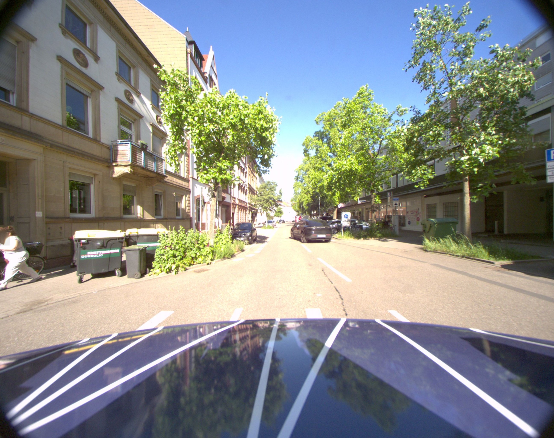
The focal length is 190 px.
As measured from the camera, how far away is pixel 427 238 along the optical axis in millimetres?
10595

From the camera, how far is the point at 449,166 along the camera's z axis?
9737mm

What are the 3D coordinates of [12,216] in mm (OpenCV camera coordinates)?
(-8199, -144, 6004)

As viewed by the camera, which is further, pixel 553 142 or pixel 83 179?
pixel 553 142

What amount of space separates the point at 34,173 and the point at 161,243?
4.45 metres

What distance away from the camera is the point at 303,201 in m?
55.3

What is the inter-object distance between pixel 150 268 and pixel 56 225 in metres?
3.33

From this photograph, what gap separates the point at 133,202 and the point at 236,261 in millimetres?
6705

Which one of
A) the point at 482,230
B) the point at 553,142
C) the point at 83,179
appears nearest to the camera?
the point at 83,179

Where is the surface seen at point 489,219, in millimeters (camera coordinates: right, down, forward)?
(16865, -94, 15505)

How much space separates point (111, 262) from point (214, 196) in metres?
4.28

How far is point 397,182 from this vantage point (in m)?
23.5

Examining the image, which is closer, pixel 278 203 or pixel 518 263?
pixel 518 263

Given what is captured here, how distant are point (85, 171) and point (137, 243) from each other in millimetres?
4266

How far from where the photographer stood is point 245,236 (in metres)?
12.6

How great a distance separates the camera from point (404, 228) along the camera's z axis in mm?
22072

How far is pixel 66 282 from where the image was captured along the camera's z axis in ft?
18.2

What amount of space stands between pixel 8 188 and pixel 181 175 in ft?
30.6

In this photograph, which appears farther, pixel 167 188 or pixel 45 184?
pixel 167 188

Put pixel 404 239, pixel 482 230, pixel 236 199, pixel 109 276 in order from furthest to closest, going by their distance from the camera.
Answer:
1. pixel 236 199
2. pixel 482 230
3. pixel 404 239
4. pixel 109 276

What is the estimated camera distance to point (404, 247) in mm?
11280

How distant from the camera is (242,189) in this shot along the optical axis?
35.0 metres

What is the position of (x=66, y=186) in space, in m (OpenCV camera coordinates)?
(-7.58, -1.23, 6.96)
